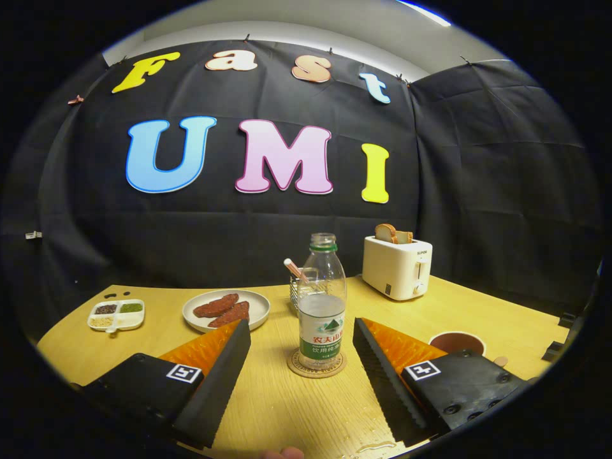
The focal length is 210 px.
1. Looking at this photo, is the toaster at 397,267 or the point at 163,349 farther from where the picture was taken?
The toaster at 397,267 lies farther out.
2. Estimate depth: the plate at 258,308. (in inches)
Depth: 16.2 inches.
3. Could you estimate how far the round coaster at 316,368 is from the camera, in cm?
It's 22.1 centimetres away.
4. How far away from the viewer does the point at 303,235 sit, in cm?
Depth: 70.2 centimetres.
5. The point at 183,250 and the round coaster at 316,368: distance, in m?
Somewhere around 0.519 metres.
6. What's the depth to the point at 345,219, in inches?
Estimated at 30.4 inches.
